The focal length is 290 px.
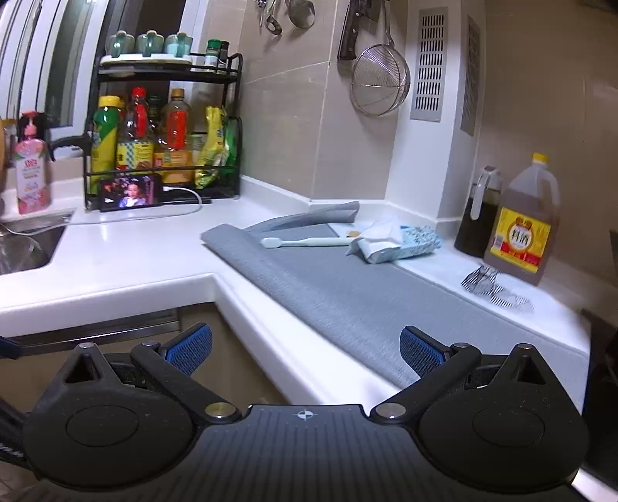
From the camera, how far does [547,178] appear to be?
405mm

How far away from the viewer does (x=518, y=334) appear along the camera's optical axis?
0.872 ft

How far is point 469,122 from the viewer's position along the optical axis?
534mm

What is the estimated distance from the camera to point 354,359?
9.24 inches

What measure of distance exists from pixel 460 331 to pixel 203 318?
32.5 cm

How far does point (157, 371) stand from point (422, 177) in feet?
2.075

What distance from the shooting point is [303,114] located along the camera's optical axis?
527 millimetres

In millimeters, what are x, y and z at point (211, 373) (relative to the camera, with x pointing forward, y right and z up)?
(416, -156, -184)

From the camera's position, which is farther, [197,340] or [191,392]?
[197,340]

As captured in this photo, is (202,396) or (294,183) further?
(294,183)

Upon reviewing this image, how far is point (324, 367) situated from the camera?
0.224m

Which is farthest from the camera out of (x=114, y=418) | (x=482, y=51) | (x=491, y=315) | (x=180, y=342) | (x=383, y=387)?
(x=482, y=51)

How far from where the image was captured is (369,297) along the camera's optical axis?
12.86 inches

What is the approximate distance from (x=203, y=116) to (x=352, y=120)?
20.18 inches

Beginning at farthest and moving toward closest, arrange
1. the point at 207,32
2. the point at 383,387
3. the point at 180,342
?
the point at 207,32, the point at 383,387, the point at 180,342

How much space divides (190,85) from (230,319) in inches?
31.56

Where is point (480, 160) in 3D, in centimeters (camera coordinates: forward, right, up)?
(59.0, 42.8, 24.3)

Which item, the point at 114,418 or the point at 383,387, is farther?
the point at 383,387

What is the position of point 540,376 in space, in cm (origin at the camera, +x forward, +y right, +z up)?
(6.0, 7.1, -3.6)

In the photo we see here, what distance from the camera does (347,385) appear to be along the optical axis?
206mm

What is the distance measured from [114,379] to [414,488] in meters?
0.074

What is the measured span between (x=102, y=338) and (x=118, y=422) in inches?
13.06

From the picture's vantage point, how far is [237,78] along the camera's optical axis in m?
0.661
